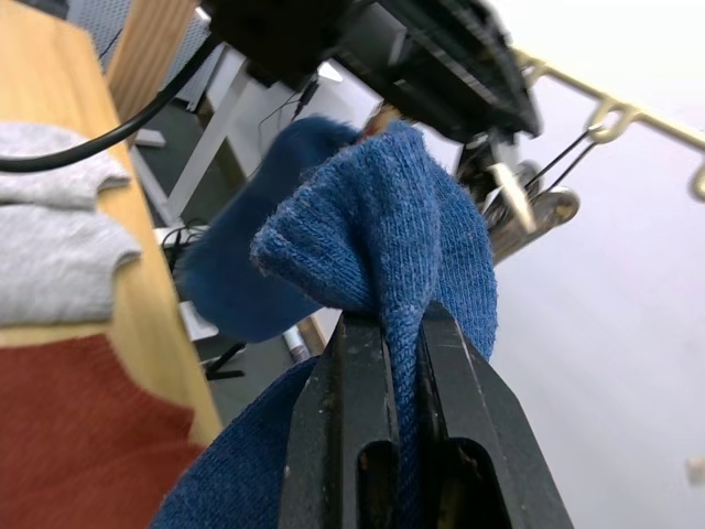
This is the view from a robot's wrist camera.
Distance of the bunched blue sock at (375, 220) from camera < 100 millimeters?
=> yes
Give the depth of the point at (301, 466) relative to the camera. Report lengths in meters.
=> 0.059
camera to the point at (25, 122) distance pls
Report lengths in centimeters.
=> 30.2
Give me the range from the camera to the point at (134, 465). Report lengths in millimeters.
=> 203
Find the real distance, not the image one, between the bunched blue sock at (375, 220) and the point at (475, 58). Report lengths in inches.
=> 3.0
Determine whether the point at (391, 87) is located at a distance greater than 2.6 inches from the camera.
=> yes
